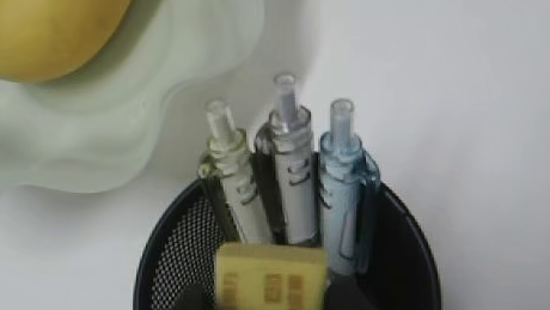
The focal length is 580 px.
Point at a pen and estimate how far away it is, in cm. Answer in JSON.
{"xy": [350, 180], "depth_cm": 13.5}
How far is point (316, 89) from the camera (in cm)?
27.4
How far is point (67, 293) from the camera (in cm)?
26.5
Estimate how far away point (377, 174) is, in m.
0.140
